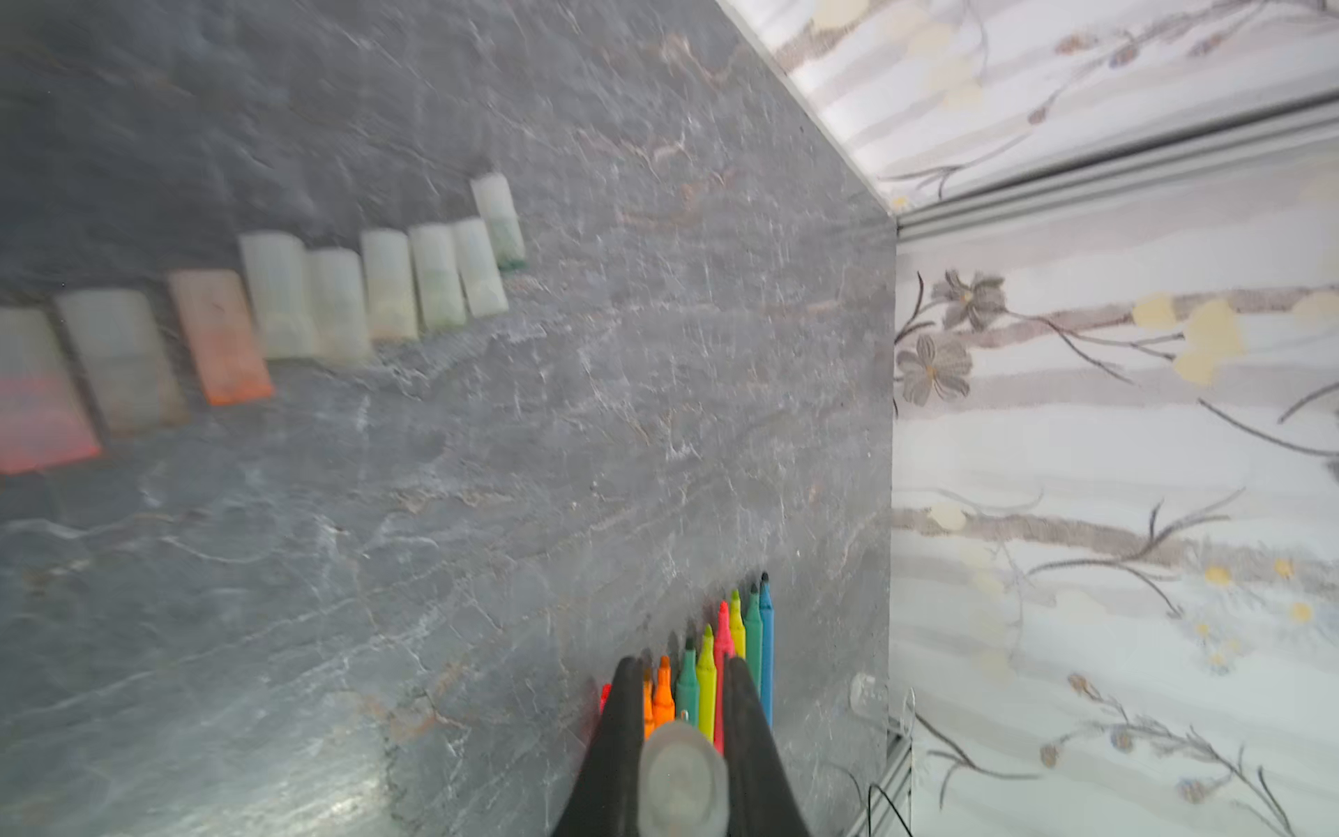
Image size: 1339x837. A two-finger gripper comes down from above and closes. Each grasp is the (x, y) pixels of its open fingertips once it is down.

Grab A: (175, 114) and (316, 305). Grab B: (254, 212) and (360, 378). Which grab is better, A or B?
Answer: B

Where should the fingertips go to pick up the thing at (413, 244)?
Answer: [[340, 203], [429, 364]]

